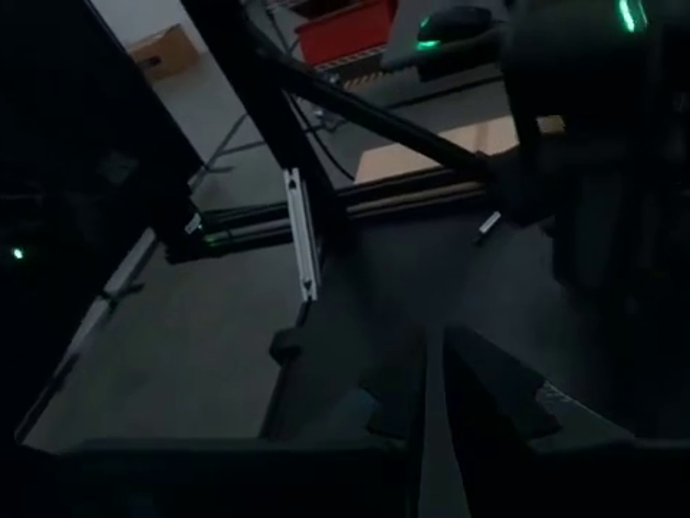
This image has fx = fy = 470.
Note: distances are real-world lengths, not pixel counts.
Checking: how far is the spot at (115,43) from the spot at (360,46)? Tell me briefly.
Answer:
I'd say 1.31 meters.
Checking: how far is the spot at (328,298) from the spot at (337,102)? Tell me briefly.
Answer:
I'd say 0.21 meters.
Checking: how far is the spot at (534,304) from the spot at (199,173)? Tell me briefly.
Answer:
I'd say 2.92 meters.
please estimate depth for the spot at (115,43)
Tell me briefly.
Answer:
The depth is 2.58 meters.
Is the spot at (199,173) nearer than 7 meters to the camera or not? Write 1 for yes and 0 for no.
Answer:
1
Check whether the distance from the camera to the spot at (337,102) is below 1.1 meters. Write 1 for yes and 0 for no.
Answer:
1
